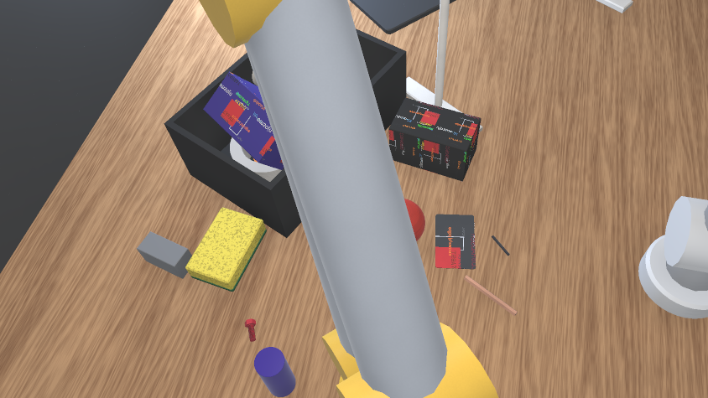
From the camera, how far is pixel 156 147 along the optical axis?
95.3 cm

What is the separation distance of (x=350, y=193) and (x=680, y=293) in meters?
0.611

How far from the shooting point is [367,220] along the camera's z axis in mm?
268

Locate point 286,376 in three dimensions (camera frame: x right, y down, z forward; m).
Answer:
(-0.078, 0.204, 0.673)

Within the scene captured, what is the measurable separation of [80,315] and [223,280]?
0.205m

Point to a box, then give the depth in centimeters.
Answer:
(434, 138), 82.6 centimeters

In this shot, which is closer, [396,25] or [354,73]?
[354,73]

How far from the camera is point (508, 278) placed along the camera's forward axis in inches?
30.61

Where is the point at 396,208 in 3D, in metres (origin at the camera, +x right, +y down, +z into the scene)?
(0.020, 0.004, 0.276)

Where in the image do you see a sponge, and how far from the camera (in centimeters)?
[226,249], 80.1 centimeters

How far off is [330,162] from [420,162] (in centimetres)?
62.8

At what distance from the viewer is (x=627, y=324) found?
0.730 metres

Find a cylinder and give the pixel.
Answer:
(275,371)

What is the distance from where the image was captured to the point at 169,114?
993 mm

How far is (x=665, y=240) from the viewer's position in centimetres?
71.0

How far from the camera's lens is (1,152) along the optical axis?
919 millimetres

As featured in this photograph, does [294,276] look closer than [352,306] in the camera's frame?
No

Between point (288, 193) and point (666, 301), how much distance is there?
1.616 feet

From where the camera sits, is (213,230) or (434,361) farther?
(213,230)

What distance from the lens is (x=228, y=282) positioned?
774 millimetres
